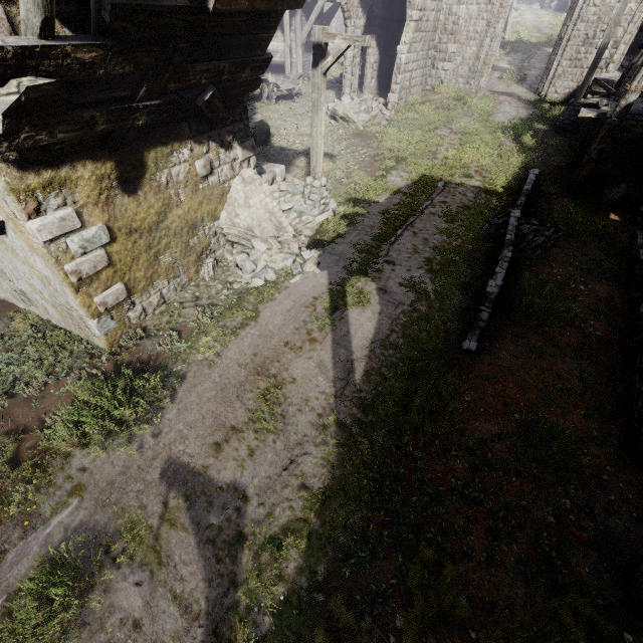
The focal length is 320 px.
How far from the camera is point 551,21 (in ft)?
115

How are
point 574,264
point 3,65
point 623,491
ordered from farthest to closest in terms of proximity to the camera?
point 574,264 > point 623,491 > point 3,65

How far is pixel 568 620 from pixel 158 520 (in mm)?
5614

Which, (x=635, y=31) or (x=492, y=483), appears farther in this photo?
(x=635, y=31)

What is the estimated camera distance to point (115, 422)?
18.8ft

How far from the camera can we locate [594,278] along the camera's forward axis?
28.3 feet

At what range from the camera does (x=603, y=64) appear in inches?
671

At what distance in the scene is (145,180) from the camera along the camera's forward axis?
657 cm

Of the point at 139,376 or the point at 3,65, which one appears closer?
the point at 3,65

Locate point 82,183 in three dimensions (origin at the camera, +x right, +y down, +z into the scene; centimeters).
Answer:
(-413, -239, 556)

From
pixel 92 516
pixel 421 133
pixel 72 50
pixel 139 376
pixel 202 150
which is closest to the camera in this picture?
pixel 72 50

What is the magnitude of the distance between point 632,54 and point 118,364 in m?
31.6

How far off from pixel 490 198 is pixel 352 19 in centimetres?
1350

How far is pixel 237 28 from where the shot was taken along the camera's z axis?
582 cm

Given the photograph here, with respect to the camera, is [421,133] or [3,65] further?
[421,133]

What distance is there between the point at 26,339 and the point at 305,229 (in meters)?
7.56

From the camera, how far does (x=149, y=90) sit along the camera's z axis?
534 cm

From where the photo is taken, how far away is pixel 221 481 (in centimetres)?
517

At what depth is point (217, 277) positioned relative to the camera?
29.2ft

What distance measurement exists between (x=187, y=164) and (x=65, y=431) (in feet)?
19.5

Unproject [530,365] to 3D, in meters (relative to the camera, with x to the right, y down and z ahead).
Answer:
(4.43, 0.92, 6.79)

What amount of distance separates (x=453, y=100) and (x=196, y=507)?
23852 mm

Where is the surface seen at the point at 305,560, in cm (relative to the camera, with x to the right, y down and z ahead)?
(-22, 334, 450)
